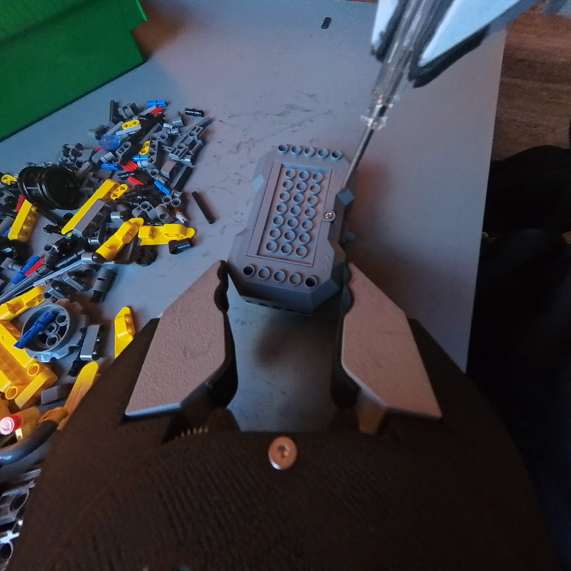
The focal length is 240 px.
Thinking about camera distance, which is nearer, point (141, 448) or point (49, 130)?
point (141, 448)

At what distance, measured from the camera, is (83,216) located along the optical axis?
0.171 m

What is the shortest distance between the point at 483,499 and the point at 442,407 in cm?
1.8

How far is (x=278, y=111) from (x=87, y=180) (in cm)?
16.8

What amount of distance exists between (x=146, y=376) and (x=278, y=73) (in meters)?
0.274

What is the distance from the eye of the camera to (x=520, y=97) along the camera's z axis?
1.035 metres

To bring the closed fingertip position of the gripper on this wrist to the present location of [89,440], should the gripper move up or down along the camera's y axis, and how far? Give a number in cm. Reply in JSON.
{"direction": "down", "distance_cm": 5.1}

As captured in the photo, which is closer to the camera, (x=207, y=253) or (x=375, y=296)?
(x=375, y=296)

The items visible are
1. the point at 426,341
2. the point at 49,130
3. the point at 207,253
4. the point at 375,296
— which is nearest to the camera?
the point at 426,341

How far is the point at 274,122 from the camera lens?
0.676ft

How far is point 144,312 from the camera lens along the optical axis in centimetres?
16.2

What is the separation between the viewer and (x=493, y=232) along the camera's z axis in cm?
57.7

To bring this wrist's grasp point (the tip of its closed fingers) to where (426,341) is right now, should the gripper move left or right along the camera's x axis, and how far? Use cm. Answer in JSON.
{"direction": "right", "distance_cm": 4.8}

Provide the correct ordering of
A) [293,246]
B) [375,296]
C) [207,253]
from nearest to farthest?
1. [375,296]
2. [293,246]
3. [207,253]

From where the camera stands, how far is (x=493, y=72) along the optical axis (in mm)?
206

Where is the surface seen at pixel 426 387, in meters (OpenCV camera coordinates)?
(0.039, 0.028, 0.067)

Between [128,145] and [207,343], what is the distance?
212mm

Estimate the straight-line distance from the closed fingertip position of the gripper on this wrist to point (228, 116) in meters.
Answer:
0.155

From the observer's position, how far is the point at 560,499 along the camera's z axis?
0.411ft

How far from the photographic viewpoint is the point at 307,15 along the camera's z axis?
9.69 inches

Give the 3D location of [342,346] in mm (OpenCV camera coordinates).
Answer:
(19, 20, 79)

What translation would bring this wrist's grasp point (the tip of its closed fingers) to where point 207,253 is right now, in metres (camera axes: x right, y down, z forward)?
(-0.056, -0.008, 0.021)

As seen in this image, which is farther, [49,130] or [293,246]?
[49,130]

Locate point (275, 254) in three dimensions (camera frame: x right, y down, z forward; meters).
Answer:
(-0.005, -0.016, 0.127)

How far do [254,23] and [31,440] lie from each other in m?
0.380

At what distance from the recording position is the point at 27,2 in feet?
0.563

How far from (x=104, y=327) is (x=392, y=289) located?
0.192 metres
